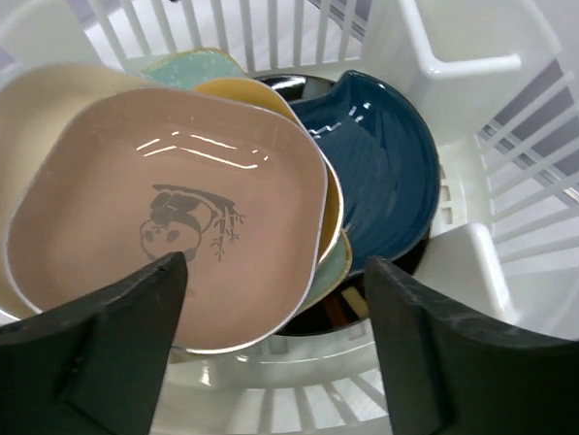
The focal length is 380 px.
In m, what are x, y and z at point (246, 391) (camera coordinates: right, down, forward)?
(-0.030, 0.124, 0.269)

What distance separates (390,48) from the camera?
0.324 metres

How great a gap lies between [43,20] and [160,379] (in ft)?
0.907

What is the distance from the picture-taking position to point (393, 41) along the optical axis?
31.9cm

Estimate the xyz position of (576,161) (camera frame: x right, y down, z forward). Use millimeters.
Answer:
(190, -37, 251)

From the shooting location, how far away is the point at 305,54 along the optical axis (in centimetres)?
36.0

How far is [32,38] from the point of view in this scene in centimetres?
26.9

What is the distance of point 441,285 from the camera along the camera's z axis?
28.4 centimetres

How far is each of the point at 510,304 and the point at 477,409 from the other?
7.76 inches

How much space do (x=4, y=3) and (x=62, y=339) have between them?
0.279m

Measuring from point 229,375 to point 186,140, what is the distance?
176 millimetres

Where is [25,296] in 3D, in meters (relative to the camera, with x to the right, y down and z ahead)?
(-0.122, 0.036, 0.173)

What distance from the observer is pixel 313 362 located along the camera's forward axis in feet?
0.995

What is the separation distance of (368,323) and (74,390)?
0.262 m

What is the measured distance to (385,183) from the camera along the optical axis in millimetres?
291

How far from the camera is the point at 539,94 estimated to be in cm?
27.8

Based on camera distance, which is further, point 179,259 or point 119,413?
point 179,259

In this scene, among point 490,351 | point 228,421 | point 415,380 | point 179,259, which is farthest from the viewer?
point 228,421

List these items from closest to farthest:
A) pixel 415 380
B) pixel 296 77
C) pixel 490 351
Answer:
pixel 490 351 < pixel 415 380 < pixel 296 77

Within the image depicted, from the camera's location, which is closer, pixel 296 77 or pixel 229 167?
pixel 229 167

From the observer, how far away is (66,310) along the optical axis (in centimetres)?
8.9

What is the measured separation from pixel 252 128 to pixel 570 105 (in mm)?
215

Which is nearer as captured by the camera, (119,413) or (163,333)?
(119,413)
